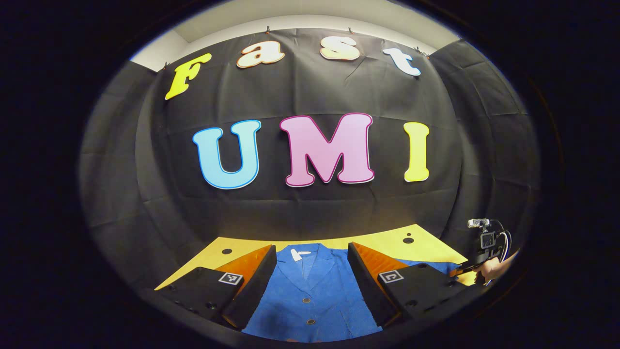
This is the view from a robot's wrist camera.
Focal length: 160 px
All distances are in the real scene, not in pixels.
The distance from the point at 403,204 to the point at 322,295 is 55 centimetres.
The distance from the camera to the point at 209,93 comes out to 49 centimetres.
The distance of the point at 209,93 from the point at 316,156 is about 60 centimetres.
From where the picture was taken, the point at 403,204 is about 62 centimetres away.
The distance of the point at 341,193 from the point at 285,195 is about 23 centimetres.
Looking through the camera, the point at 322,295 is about 31 centimetres away.
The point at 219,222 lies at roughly 64 centimetres from the camera.
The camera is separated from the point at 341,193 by 62 centimetres.
